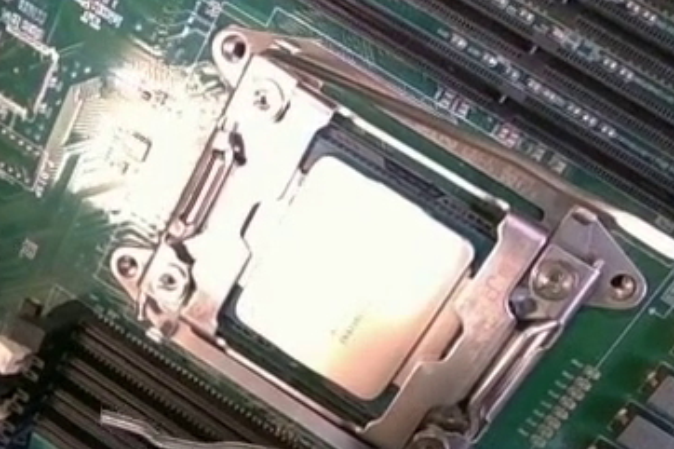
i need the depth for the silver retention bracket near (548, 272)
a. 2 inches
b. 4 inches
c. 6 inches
c. 6 inches
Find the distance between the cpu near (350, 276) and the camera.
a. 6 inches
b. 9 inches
a. 6 inches
